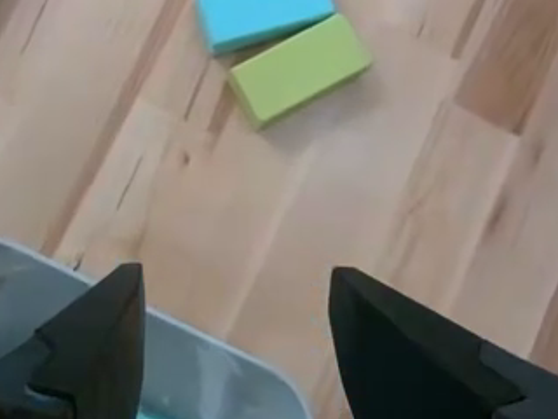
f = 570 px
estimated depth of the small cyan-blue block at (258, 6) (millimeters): 264
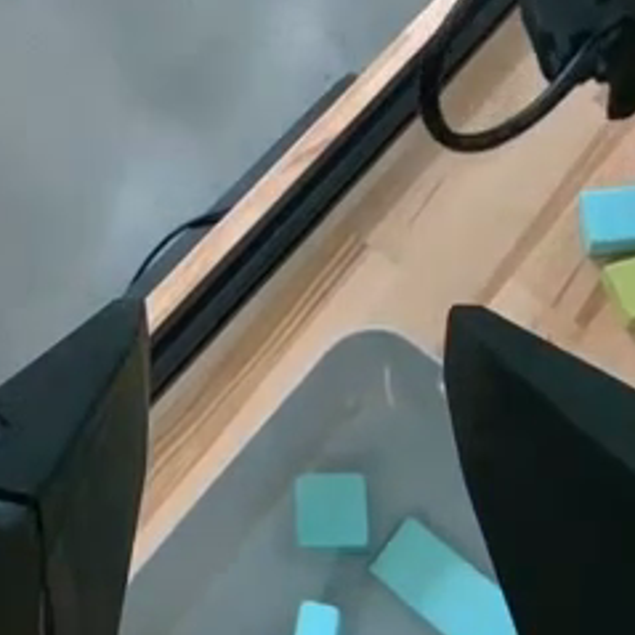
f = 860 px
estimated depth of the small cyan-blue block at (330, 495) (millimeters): 369
